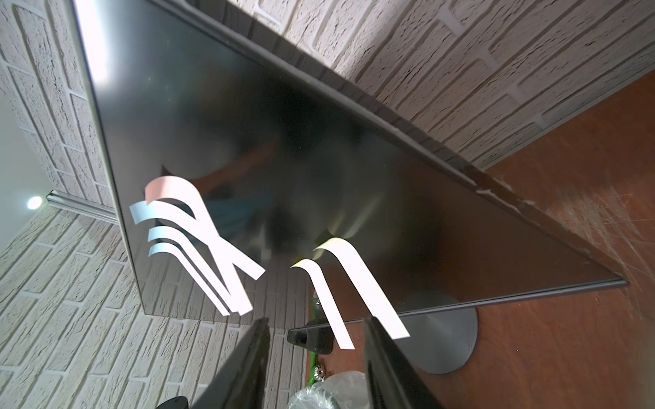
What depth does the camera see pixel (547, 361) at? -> ~324 millimeters.
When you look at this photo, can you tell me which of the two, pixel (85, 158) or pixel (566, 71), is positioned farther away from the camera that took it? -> Pixel (85, 158).
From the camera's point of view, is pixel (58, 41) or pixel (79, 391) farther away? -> Pixel (79, 391).
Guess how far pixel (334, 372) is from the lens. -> ~706 millimeters.
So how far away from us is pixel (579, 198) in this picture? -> ~351 millimeters.
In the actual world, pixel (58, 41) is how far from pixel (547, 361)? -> ~897 millimeters.
